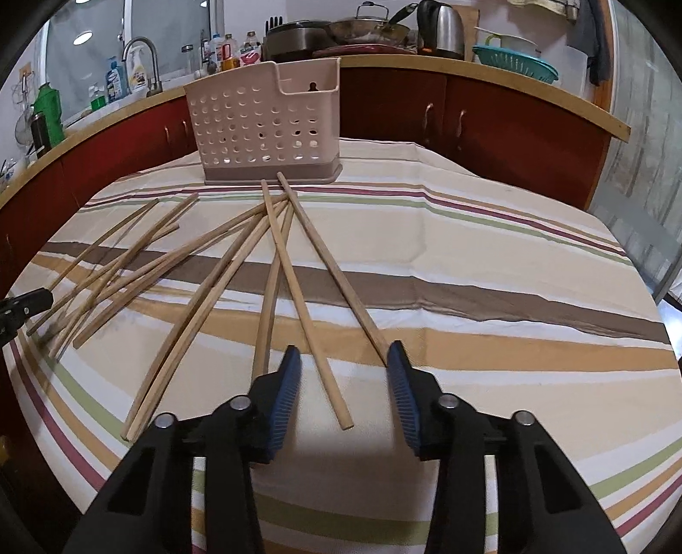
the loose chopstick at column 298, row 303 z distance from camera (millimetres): 159
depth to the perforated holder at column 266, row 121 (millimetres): 243
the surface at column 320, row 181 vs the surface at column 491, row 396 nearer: surface at column 491, row 396
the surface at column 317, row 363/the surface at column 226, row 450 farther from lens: surface at column 317, row 363
